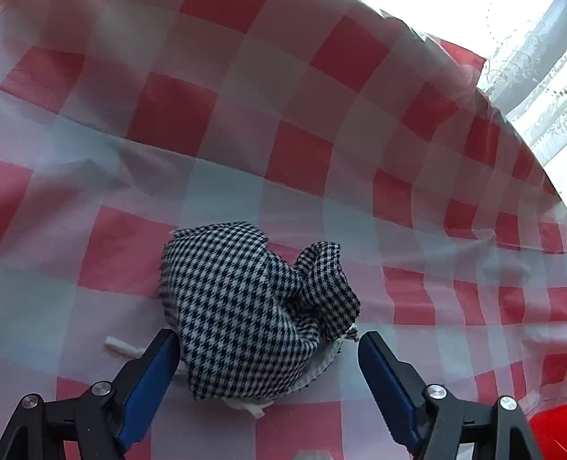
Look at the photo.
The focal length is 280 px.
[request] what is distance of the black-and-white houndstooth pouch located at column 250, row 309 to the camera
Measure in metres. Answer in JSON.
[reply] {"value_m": 0.105}
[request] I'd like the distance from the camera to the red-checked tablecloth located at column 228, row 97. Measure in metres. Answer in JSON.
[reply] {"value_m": 0.193}
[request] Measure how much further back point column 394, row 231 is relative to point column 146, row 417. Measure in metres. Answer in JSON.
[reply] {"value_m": 0.196}
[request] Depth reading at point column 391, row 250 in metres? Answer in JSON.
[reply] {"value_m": 0.246}
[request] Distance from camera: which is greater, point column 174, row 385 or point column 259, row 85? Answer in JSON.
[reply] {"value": "point column 259, row 85"}
